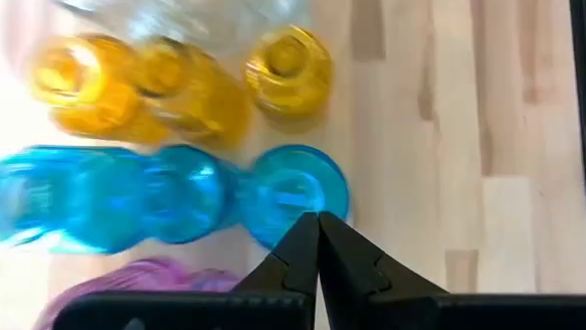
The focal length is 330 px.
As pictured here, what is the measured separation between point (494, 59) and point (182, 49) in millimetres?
299

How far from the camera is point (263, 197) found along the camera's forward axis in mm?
196

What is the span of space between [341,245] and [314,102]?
0.15 m

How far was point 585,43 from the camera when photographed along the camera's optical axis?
1.048 feet

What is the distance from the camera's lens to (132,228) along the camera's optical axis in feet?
0.66

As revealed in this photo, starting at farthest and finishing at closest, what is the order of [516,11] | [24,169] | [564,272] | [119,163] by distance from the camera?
[516,11], [564,272], [119,163], [24,169]

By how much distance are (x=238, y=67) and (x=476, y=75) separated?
237 mm

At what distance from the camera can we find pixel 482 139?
0.32 m

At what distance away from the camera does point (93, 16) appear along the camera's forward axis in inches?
14.06

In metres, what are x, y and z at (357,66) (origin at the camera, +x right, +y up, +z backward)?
(0.065, 0.099, -0.332)

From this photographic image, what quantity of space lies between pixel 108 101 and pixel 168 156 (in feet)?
0.17

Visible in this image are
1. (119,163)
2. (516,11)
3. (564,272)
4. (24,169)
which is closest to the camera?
(24,169)

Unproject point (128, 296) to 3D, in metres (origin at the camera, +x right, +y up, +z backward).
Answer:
(-0.017, -0.014, -0.034)

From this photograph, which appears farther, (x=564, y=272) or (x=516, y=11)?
(x=516, y=11)

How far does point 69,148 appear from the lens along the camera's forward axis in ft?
0.62

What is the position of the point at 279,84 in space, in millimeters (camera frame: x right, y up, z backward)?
(-8, 49, -197)

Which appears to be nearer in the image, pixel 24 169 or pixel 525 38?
pixel 24 169

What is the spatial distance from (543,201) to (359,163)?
0.18 meters

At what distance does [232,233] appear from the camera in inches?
11.00

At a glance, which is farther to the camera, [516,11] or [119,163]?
[516,11]

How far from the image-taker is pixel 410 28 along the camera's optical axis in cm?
33.3

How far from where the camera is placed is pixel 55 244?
0.18 metres

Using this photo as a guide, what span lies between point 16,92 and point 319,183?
1.216ft
